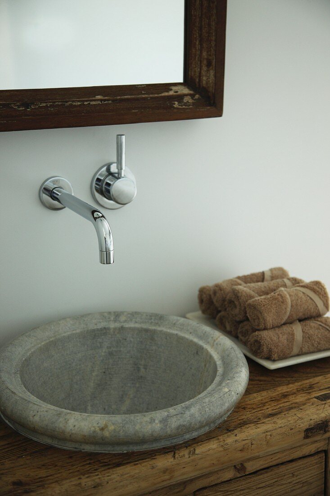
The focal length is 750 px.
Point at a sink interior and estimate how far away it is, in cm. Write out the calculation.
Pixel: (118, 370)
Edge pixels: (20, 372), (220, 370)
Span in the image = sqrt((220 - 20)^2 + (372 - 370)^2) = 200 px
Physical span ≈ 34.0 cm
Distance from the camera = focal length * physical span / span in the image = 750 * 34.0 / 200 = 127.5 cm
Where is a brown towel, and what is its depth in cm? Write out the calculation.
Pixel: (289, 305)
Edge pixels: (248, 316), (328, 296)
Span in the image = sqrt((328 - 248)^2 + (316 - 296)^2) = 82 px
Physical span ≈ 14.2 cm
Distance from the camera = focal length * physical span / span in the image = 750 * 14.2 / 82 = 129.9 cm
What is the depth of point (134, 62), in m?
1.274
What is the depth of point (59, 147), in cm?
127.1
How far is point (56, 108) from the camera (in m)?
1.208
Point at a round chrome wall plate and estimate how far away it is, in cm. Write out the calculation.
Pixel: (100, 182)
Edge pixels: (100, 204), (113, 162)
Span in the image = sqrt((113 - 100)^2 + (204 - 162)^2) = 44 px
Physical span ≈ 7.6 cm
Distance from the camera = focal length * physical span / span in the image = 750 * 7.6 / 44 = 129.5 cm
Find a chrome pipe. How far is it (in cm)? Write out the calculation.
Pixel: (91, 217)
Edge pixels: (59, 187), (113, 262)
Span in the image = sqrt((113 - 59)^2 + (262 - 187)^2) = 92 px
Physical span ≈ 13.6 cm
Distance from the camera = focal length * physical span / span in the image = 750 * 13.6 / 92 = 110.9 cm
